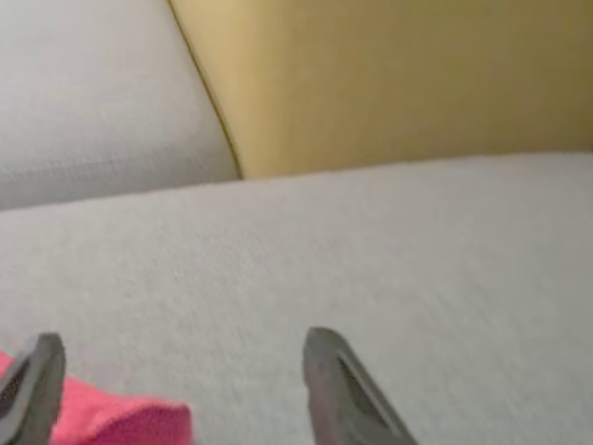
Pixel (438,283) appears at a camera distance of 30 cm.
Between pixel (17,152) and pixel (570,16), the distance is 46 cm.
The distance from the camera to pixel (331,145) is 53 cm.
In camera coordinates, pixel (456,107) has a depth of 53 cm.
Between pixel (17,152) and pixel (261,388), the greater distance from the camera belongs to pixel (17,152).
